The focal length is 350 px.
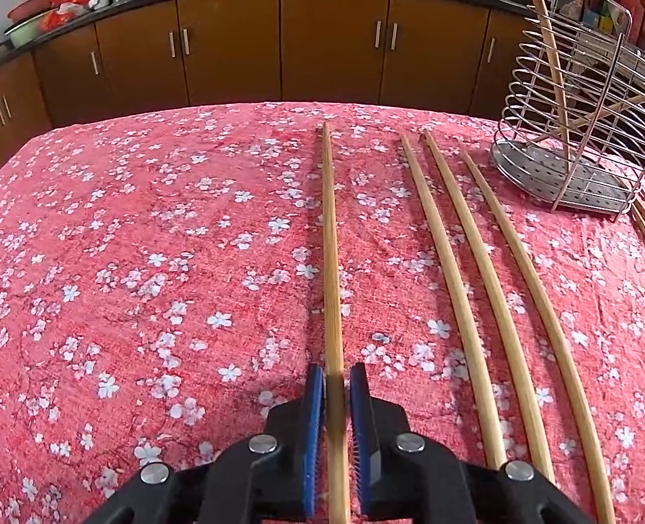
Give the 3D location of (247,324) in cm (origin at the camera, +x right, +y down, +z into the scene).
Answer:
(-3.2, 2.6, 14.6)

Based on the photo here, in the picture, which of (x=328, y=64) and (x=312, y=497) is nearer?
(x=312, y=497)

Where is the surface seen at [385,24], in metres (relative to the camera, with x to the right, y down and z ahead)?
(0.212, -0.855, 1.042)

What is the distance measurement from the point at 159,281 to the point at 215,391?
6.7 cm

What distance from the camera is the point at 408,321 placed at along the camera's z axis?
14.8cm

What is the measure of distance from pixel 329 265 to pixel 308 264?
0.011 meters

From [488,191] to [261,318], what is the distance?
0.166 metres

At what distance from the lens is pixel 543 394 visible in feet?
0.399

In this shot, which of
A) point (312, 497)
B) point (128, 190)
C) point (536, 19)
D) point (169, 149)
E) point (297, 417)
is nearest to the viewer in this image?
point (312, 497)

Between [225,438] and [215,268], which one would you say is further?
[215,268]

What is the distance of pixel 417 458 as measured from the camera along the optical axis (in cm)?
6.6

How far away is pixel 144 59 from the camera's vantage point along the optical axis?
1.097 m

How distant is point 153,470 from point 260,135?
9.79 inches

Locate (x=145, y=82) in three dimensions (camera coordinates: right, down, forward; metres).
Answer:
(-0.723, -0.743, 1.173)

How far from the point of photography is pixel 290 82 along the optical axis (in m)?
1.225

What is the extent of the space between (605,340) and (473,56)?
1.341 m

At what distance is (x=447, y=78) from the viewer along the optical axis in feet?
3.873

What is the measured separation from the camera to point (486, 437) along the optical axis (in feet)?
0.356

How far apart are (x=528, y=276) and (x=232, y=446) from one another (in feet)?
0.532

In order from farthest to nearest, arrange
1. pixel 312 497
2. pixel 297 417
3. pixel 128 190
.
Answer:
1. pixel 128 190
2. pixel 297 417
3. pixel 312 497

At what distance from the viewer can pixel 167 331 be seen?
14.2cm

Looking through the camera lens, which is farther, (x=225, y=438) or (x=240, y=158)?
(x=240, y=158)

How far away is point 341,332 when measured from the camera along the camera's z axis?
0.144 metres
